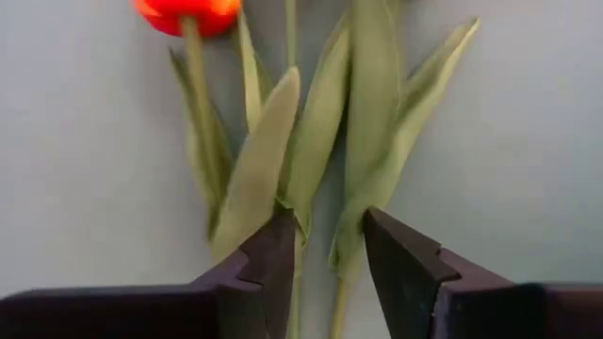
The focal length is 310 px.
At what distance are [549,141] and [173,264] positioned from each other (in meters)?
0.143

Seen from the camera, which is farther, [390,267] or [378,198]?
[378,198]

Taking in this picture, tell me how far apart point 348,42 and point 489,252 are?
8.8 cm

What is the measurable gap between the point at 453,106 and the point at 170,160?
0.339 feet

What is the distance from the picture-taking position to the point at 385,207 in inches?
4.27

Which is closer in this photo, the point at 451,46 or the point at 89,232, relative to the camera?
the point at 451,46

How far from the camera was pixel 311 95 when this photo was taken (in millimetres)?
100

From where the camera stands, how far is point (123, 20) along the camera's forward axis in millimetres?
109

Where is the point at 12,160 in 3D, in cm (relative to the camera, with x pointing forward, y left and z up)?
(12.0, 11.7, 0.4)

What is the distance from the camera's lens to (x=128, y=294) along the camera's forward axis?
0.114ft

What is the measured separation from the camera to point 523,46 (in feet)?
0.323

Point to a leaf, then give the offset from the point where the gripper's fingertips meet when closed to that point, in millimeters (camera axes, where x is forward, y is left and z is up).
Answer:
(254, 179), offset (-12, 27, 15)

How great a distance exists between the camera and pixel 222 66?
108 millimetres

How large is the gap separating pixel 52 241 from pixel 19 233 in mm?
14

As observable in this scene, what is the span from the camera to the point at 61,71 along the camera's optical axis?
0.113 m

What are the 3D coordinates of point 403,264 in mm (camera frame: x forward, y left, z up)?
(75, -24, -23)

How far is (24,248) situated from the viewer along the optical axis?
0.411 feet
